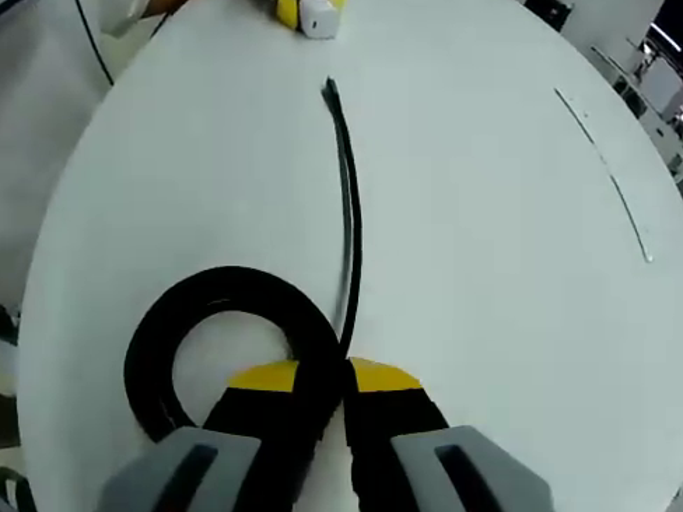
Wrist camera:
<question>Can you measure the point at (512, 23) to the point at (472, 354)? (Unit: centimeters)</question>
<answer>84.8 centimeters</answer>
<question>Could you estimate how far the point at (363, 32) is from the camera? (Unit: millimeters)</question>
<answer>268 millimeters</answer>
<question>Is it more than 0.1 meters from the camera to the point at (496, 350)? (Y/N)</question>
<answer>Y</answer>
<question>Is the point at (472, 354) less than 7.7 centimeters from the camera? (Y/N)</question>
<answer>N</answer>
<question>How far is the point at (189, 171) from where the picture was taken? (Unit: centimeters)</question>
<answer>15.7 centimeters</answer>
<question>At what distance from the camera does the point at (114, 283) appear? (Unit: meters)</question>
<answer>0.123 meters</answer>
